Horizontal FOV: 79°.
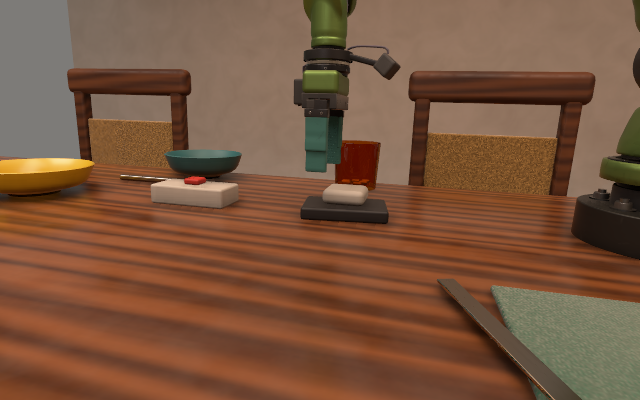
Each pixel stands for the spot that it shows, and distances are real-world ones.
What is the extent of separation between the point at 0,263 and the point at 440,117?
467.3 cm

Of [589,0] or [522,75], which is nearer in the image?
[522,75]

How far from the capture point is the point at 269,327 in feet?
0.875

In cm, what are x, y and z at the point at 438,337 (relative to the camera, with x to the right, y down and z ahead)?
(8.0, 9.2, 26.1)

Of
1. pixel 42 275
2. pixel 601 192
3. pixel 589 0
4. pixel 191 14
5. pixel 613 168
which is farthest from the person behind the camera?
pixel 191 14

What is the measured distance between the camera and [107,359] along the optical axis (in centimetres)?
22.8

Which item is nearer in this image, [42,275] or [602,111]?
[42,275]

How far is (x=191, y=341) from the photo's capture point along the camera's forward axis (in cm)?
24.8

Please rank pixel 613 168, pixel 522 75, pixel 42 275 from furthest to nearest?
1. pixel 522 75
2. pixel 613 168
3. pixel 42 275

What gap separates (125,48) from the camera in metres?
5.357

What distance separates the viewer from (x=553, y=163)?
997mm

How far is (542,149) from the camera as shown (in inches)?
39.19

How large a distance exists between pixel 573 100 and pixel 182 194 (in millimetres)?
929

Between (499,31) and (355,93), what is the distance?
1.698 metres

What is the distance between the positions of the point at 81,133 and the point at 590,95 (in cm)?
149.7

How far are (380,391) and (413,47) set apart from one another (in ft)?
15.713

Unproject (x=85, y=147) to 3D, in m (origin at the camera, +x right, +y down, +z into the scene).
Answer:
(-0.791, -0.177, 1.313)

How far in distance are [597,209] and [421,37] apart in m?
4.493

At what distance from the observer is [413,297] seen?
31.7 centimetres

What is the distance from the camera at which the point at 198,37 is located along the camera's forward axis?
5.078m

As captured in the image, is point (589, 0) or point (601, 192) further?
point (589, 0)

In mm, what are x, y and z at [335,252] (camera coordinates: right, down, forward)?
(16, 56, 414)

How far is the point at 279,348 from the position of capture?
243 mm
